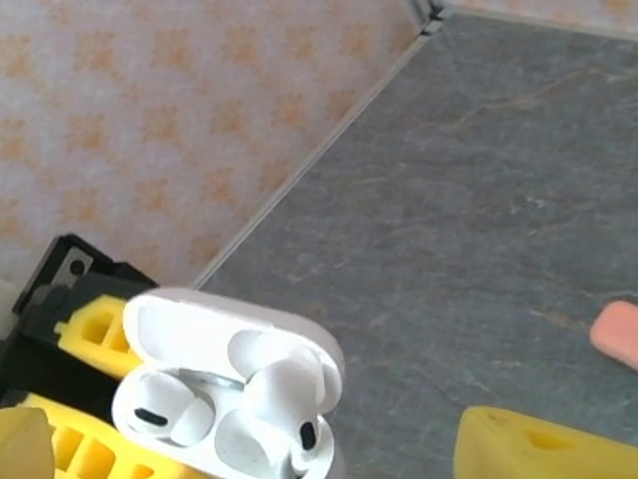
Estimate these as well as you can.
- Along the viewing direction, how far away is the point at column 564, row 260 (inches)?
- approx. 24 inches
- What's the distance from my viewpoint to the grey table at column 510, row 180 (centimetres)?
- approx. 68 centimetres
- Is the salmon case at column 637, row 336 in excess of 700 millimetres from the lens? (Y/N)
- N
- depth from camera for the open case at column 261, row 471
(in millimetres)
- approx. 154 millimetres
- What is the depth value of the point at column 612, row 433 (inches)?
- approx. 20 inches
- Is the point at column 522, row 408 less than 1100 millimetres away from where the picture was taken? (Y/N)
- Y
